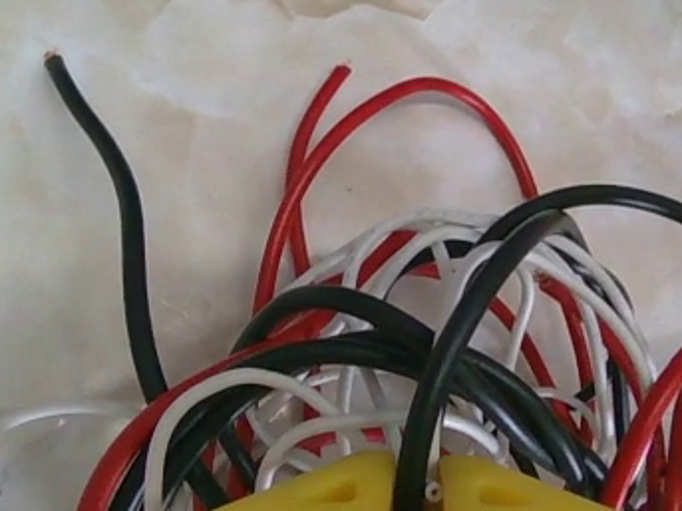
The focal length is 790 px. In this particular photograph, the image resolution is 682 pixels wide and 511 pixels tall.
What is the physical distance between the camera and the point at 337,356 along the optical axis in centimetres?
12.2

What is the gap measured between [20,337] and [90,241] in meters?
0.020

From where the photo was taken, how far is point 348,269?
0.502 feet

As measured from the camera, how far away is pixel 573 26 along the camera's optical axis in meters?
0.206

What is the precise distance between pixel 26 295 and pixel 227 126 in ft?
0.163

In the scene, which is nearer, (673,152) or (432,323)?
(432,323)

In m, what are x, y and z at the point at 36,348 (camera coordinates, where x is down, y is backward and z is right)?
(0.016, -0.139, -0.051)

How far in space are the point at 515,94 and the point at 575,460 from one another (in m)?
0.108

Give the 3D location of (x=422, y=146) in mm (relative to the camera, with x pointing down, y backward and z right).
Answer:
(-25, -179, 19)

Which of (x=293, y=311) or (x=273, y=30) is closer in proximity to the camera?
(x=293, y=311)

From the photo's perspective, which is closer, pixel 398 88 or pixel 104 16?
pixel 104 16

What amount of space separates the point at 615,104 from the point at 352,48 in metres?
0.079

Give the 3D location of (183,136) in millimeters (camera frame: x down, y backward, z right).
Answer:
(-24, -156, -31)

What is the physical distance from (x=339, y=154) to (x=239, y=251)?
0.031 m

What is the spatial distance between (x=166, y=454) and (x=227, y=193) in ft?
0.182

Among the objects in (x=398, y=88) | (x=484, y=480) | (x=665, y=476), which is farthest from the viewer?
(x=398, y=88)

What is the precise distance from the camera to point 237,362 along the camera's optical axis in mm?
125

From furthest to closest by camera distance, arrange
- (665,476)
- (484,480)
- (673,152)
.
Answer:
(673,152), (665,476), (484,480)

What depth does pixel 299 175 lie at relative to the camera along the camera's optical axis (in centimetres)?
16.2

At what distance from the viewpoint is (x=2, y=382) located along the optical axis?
0.447 ft

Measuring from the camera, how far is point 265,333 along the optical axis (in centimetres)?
13.4

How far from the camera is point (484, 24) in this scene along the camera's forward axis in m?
0.193

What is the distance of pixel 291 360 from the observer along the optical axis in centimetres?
12.3
